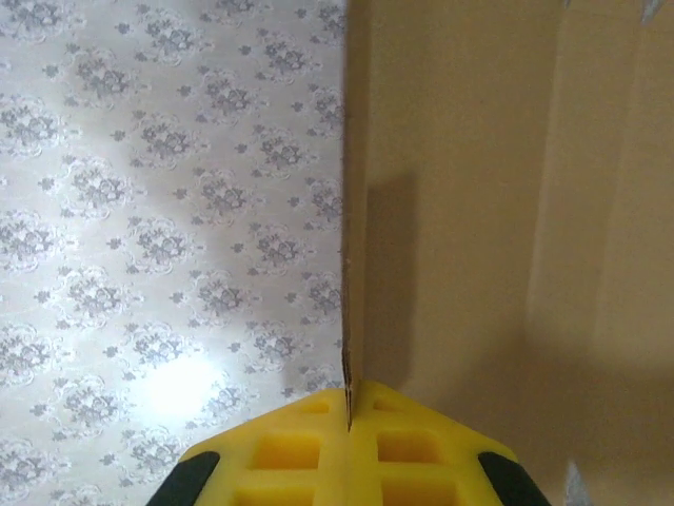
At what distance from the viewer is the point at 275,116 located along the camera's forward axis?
0.497 meters

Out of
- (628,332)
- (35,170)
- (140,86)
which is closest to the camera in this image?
(628,332)

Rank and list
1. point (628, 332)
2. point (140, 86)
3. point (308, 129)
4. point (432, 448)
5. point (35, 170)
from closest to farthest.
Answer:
point (432, 448), point (628, 332), point (35, 170), point (140, 86), point (308, 129)

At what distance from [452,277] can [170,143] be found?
40.9 centimetres

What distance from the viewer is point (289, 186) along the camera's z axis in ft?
1.653

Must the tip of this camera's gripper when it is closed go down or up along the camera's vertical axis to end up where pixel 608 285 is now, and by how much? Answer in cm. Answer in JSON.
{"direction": "up", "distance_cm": 2.1}

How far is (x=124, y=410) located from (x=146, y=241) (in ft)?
0.610

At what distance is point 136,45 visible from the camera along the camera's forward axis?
44.9 cm

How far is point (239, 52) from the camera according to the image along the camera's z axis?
483mm

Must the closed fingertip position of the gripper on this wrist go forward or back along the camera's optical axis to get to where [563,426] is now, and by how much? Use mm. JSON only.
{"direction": "forward", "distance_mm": 83}

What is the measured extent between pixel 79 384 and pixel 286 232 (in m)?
0.277

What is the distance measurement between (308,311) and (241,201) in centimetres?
15.5

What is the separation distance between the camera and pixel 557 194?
0.585 feet

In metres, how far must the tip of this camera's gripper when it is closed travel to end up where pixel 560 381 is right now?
0.129

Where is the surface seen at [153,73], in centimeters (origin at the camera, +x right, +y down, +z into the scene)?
(-20.9, -20.0, 45.4)

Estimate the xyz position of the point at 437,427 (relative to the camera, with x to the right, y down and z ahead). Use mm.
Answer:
(16, 30, 71)

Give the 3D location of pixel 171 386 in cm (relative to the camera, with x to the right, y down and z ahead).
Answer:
(-19.3, 14.9, 46.3)

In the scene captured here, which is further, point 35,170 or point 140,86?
point 140,86

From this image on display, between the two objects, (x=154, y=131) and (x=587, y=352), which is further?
(x=154, y=131)

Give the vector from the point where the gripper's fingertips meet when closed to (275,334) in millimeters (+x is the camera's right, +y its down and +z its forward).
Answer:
(-82, 63, 407)

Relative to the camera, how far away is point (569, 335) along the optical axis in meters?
0.184

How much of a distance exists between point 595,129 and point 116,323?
0.463 m

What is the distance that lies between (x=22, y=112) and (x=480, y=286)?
48.4 centimetres

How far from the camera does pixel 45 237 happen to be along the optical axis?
42.4 centimetres

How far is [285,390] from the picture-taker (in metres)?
0.504

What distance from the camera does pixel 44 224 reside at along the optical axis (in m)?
0.423

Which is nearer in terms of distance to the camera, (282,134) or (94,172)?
(94,172)
